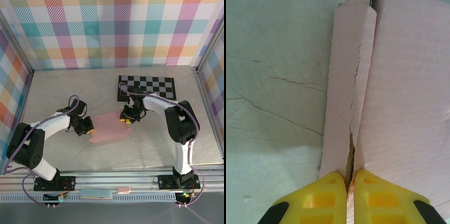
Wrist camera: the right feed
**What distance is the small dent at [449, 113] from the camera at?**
I'd say 13.1 cm.

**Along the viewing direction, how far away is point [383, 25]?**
It's about 7.8 cm away.

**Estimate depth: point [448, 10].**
9.3 cm from the camera.

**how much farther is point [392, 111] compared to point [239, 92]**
Point [392, 111] sits 2.2 cm further back.

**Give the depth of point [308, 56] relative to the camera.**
8.5 cm.

